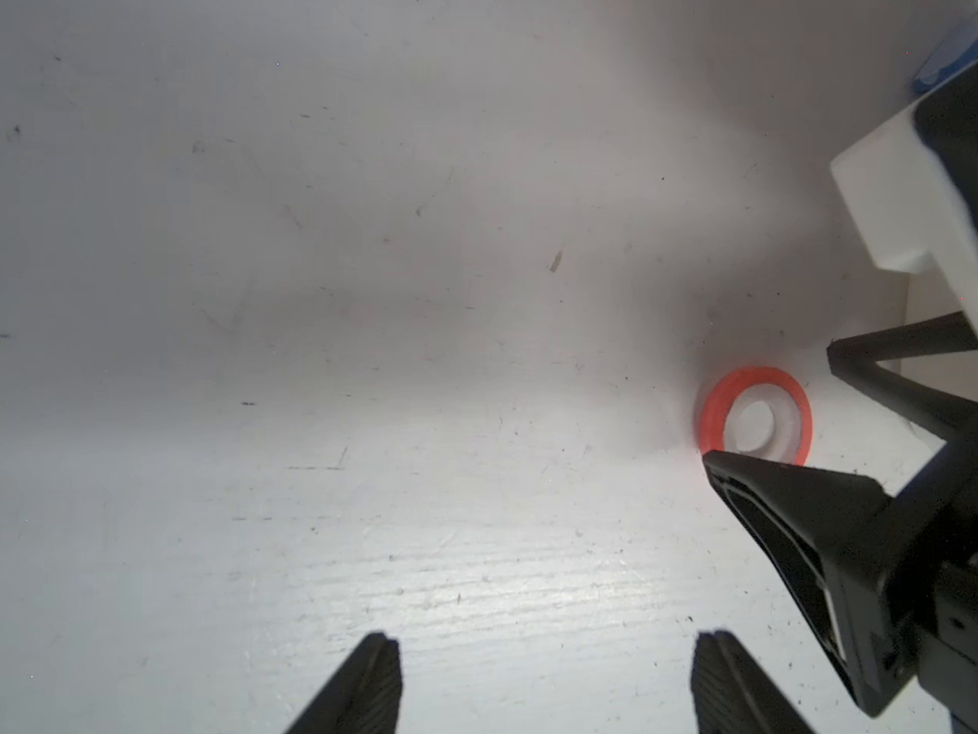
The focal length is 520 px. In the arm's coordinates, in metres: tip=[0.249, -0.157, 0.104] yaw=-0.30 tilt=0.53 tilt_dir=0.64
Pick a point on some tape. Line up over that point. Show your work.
Tape: pixel (757, 416)
Where the gripper would land: (466, 500)
Error right in the picture ≈ 0.123 m
Error up in the picture ≈ 0.023 m
Picture right, in the arm's axes = (cos(yaw), sin(yaw)) = (cos(-0.30), sin(-0.30)) = (0.955, -0.296)
Picture up, in the arm's axes = (-sin(yaw), cos(yaw)) = (0.296, 0.955)
Move = error right · picture right + error up · picture up = 0.123 · (0.955, -0.296) + 0.023 · (0.296, 0.955) = (0.124, -0.014) m
Goal = tip + move = (0.249, -0.157) + (0.124, -0.014) = (0.373, -0.171) m
Length of the move = √(0.124² + (-0.014)²) = 0.125 m
Lined up before moving (within 0.02 m)? 0.125 ≥ 0.02, so no
